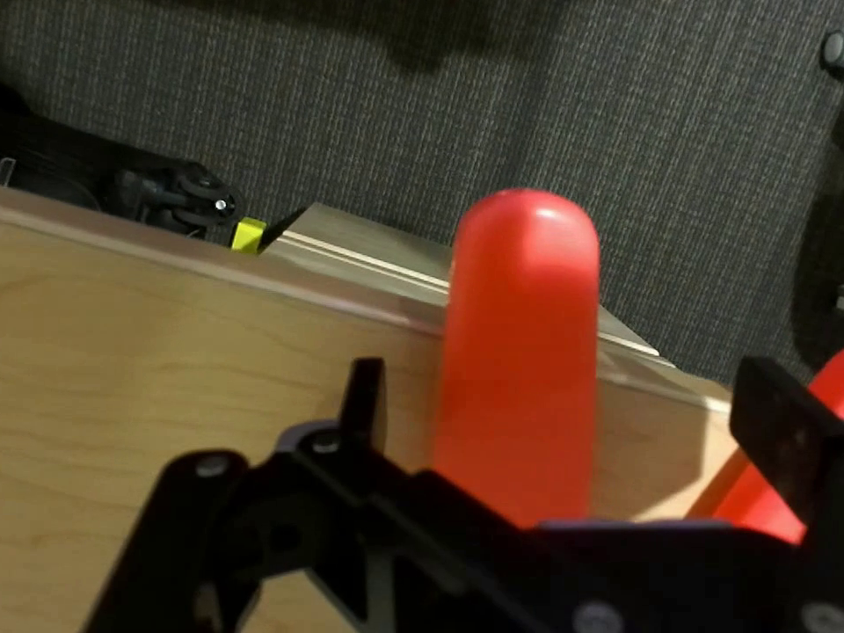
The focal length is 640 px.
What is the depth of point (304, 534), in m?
0.115
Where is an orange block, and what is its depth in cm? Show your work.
Pixel: (522, 368)
Edge pixels: (442, 351), (597, 363)
Size in the image = √((597 - 442)² + (363 - 351)²) = 155 px
Physical size ≈ 3.9 cm
Depth = focal length · physical size / size in the image = 640 · 3.9 / 155 = 16.1 cm
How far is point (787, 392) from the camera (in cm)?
13.7
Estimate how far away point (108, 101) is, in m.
0.881
